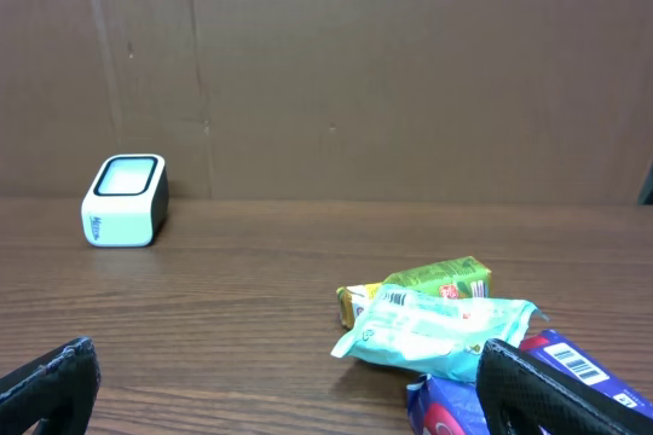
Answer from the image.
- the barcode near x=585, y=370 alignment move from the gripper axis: 19.2 centimetres to the right / 12.3 centimetres down
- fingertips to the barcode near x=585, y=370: 25.6 centimetres
